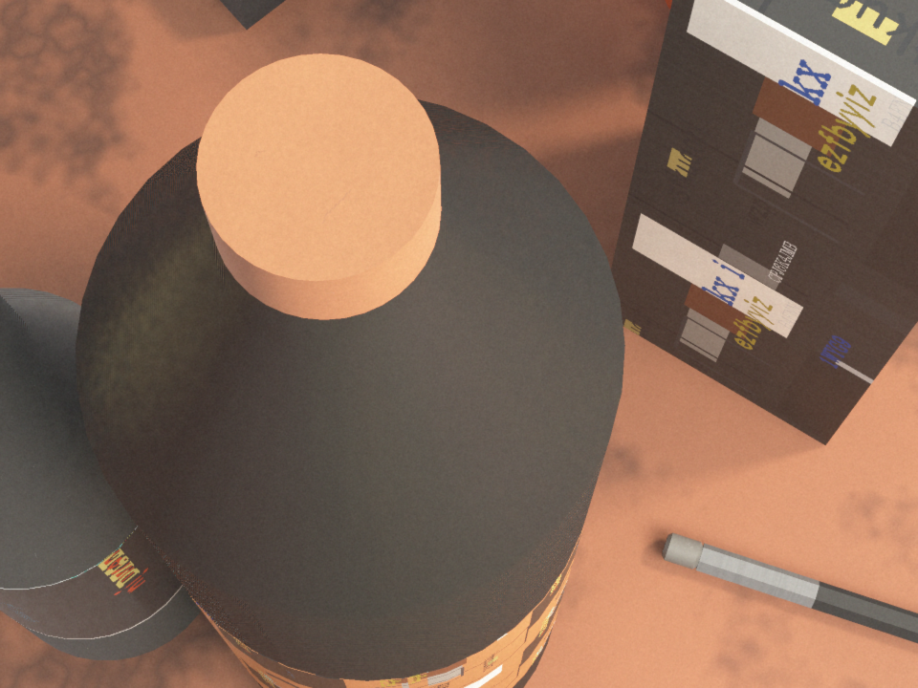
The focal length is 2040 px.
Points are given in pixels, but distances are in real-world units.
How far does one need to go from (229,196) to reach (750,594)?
329 millimetres

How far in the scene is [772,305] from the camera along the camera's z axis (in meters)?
0.489

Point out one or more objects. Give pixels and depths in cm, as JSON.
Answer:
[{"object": "bottle", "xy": [356, 381], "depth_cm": 27.6}]

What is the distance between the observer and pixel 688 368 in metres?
0.566

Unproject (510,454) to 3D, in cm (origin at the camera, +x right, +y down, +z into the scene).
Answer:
(0.8, 1.6, 30.1)

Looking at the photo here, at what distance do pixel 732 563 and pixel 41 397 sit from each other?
0.744 feet

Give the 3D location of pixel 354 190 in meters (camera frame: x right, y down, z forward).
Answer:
(-0.013, -0.019, 0.250)

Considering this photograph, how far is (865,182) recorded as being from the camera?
1.317 feet

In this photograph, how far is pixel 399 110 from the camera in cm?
25.3

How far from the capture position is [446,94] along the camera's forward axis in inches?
23.21

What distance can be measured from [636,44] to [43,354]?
0.863 feet

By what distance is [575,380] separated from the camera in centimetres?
31.0

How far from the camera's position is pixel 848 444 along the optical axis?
560mm

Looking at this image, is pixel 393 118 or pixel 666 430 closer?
pixel 393 118

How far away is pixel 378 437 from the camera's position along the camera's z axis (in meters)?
0.284

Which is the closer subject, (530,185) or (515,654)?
(530,185)

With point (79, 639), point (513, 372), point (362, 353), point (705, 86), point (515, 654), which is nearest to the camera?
point (362, 353)

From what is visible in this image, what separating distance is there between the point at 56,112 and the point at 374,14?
96mm
